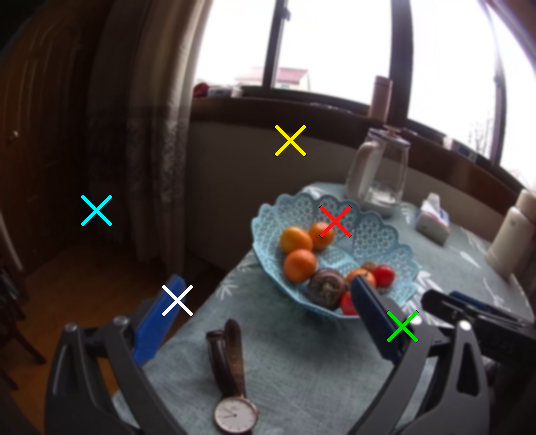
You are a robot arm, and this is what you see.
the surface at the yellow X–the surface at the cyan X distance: 129.8 cm
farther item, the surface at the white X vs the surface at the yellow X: the surface at the yellow X
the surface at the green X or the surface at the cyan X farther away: the surface at the cyan X
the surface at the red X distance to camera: 31.9 cm
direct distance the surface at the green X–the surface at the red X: 26.6 cm
